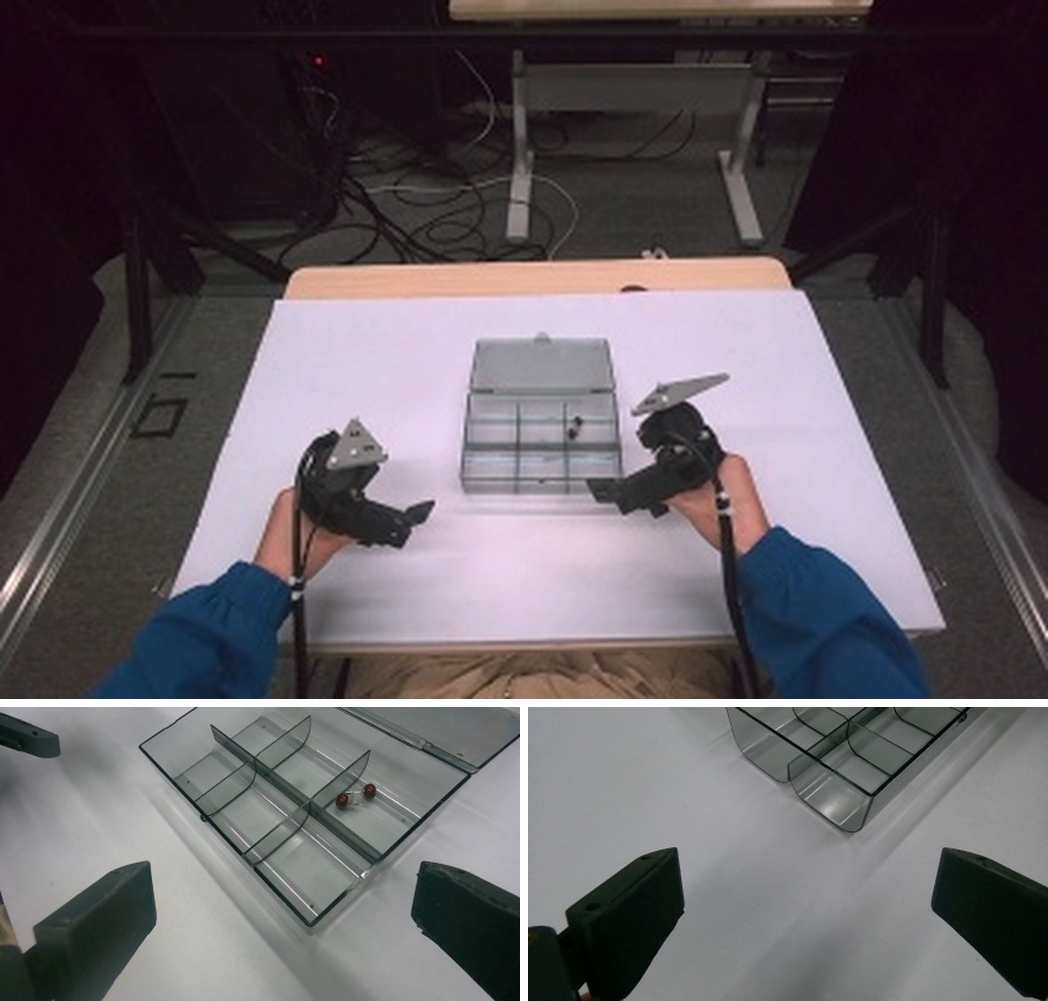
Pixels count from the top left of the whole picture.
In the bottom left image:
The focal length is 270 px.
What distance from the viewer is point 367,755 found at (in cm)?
18.9

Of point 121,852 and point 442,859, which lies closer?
point 442,859

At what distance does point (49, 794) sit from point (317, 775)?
0.260 m

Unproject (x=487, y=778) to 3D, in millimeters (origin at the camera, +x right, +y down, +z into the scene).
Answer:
(162, -53, 188)

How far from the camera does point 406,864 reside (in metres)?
0.172

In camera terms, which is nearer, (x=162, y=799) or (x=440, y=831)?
(x=440, y=831)

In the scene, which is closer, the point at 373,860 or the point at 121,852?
the point at 373,860

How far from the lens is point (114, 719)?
0.983ft

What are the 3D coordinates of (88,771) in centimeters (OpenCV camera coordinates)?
(-17.3, -8.3, 26.8)

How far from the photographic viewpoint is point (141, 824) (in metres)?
0.226

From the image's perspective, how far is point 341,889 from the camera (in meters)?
0.172

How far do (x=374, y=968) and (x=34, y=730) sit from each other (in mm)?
263

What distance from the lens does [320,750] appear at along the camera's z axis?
22.6 cm

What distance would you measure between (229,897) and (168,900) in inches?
1.79

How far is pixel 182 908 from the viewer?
0.186 m

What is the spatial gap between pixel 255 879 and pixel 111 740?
23.1cm

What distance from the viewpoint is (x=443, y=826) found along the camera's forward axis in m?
0.179
